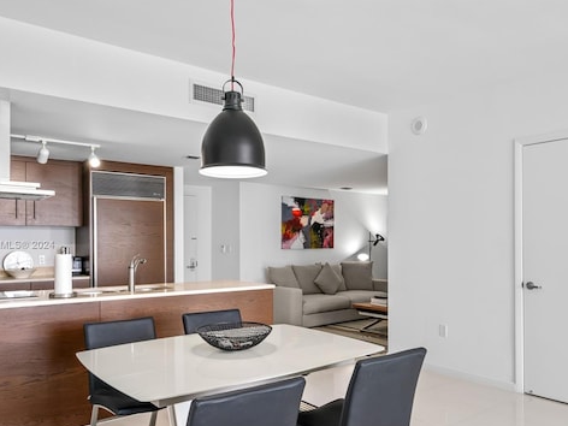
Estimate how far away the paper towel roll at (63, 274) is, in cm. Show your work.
Edges: (63, 253), (63, 296)
Real span ≈ 30.3 cm
Apparent span = 296 - 253 = 43 px
Focal length ≈ 470 px
Depth = focal length × real span / apparent span = 470 × 30.3 / 43 = 331.2 cm
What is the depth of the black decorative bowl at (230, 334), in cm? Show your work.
Edges: (197, 333), (272, 328)
Real span ≈ 38.4 cm
Apparent span = √((272 - 197)² + (333 - 328)²) = 75 px
Depth = focal length × real span / apparent span = 470 × 38.4 / 75 = 240.6 cm
